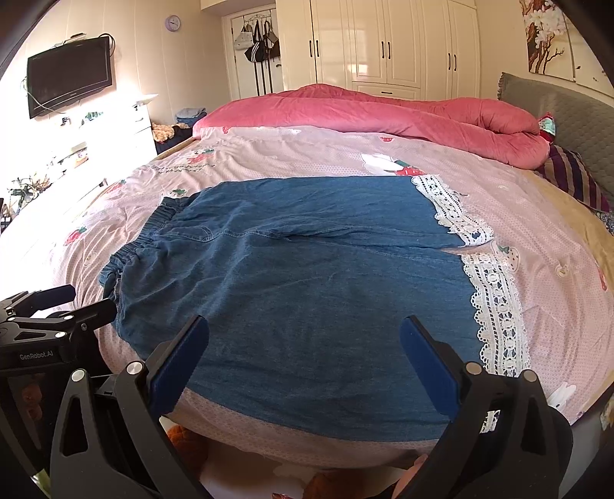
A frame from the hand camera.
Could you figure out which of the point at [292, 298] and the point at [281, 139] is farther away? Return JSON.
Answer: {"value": "point at [281, 139]"}
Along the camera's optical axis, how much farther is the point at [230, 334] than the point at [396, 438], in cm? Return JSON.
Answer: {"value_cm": 6.7}
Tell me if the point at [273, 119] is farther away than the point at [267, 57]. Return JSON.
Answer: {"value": false}
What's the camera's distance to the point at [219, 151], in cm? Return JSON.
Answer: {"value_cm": 65.3}
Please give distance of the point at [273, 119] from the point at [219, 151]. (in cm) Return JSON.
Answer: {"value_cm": 25.9}
